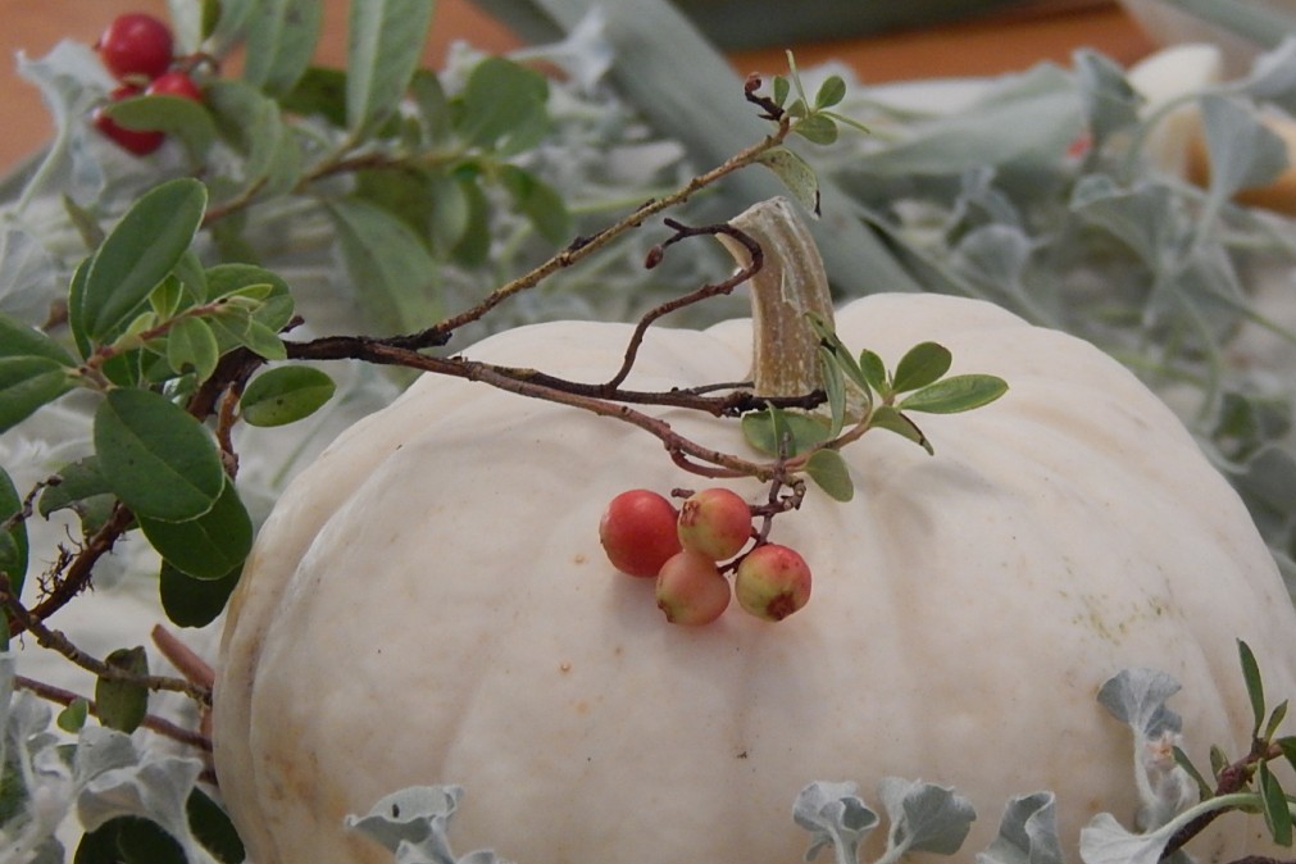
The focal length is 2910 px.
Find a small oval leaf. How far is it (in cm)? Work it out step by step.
Position in the image: (140, 254)
Edges: (86, 331), (192, 178)
Span in the image = √((192 - 86)² + (331 - 178)²) = 186 px
True span ≈ 1.7 cm
Depth = focal length · true span / span in the image = 2910 · 1.7 / 186 = 26.6 cm
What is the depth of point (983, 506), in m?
0.294
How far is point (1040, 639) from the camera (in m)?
0.285
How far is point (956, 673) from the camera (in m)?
0.282
